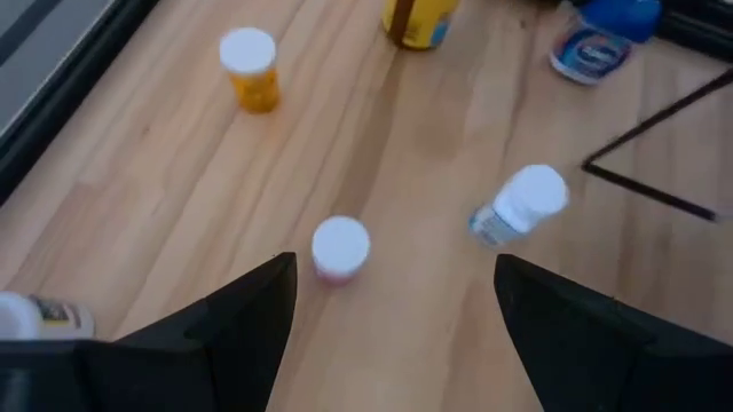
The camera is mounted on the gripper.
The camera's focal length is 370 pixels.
[request] Which object has the larger distance to the gripper's fingertips, the white cap at (x=247, y=50) or the blue-capped bottle at (x=614, y=23)?
A. the blue-capped bottle
B. the white cap
[reply] A. the blue-capped bottle
[request] In the photo, is the small white bottle at (x=530, y=199) right or left of the white cap at (x=247, y=50)?
A. right
B. left
[reply] A. right
[request] Determine whether the blue-capped bottle at (x=614, y=23) is down or up from the small white bottle at (x=530, y=199) in the image.
A. up
B. down
[reply] A. up
